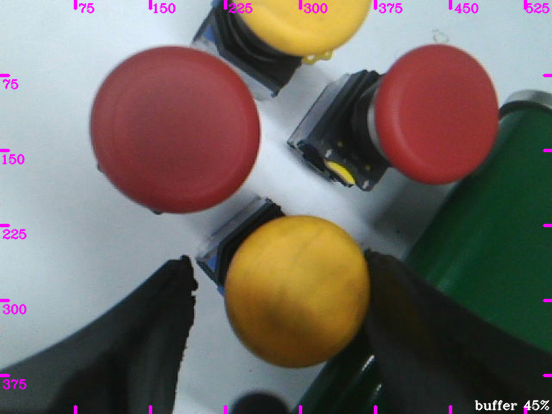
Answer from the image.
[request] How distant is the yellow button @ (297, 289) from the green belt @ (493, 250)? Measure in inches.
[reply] 2.6 in
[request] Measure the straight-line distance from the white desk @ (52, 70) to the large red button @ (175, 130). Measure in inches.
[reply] 3.5 in
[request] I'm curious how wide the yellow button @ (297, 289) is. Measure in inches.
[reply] 1.5 in
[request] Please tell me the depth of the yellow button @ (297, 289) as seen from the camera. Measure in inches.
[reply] 4.2 in
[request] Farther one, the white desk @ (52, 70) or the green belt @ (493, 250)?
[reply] the white desk
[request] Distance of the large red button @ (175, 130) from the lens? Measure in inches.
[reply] 3.7 in
